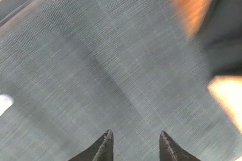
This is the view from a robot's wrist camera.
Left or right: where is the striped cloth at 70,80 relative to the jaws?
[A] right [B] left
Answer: [B] left
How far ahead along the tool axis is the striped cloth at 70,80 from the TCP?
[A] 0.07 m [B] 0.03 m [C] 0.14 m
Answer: [A] 0.07 m
